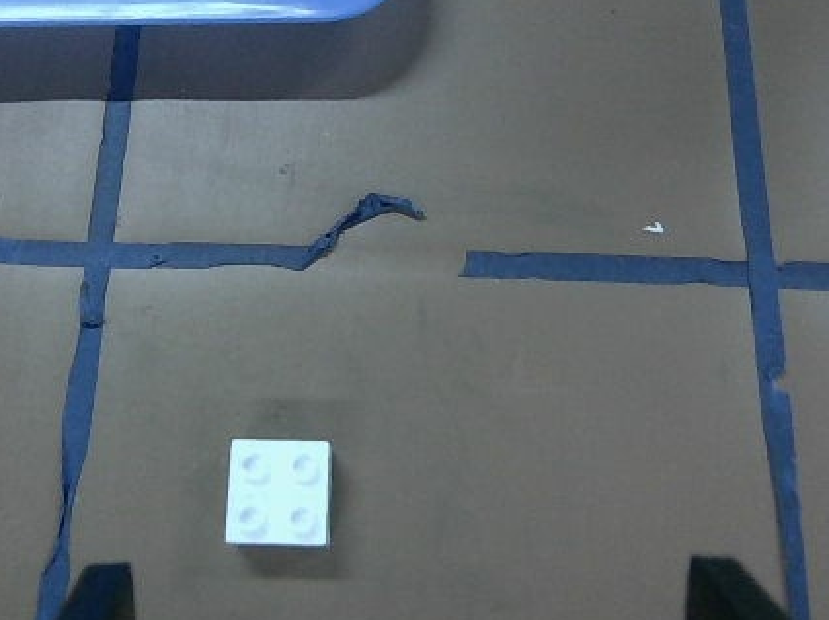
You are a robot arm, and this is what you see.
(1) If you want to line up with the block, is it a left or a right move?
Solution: left
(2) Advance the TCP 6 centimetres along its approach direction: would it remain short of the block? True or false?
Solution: true
